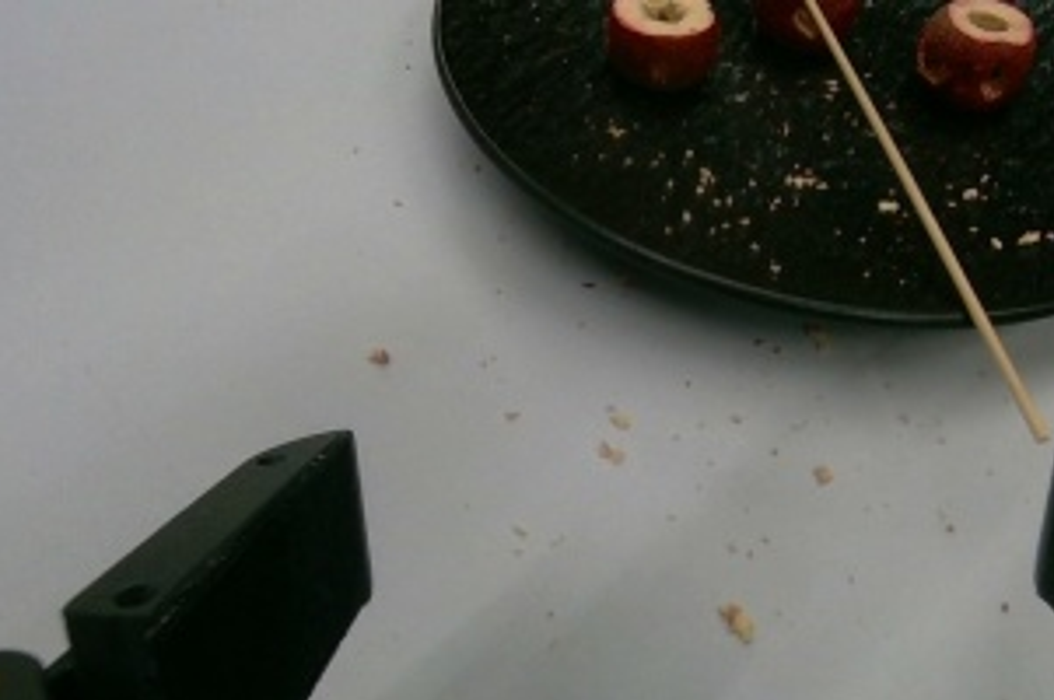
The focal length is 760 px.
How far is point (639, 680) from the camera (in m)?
0.132
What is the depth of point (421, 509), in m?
0.146
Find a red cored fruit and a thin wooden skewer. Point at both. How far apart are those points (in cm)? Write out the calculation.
Red cored fruit: at (646, 57), depth ~ 19.3 cm
Thin wooden skewer: at (947, 253), depth ~ 15.6 cm
Gap in the image plane ~ 8.4 cm
Depth gap = 19.3 - 15.6 = 3.7 cm
Straight-line distance = sqrt(gap in the image plane**2 + depth gap**2) = sqrt(8.4**2 + 3.7**2) = 9.2 cm
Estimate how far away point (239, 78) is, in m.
0.211
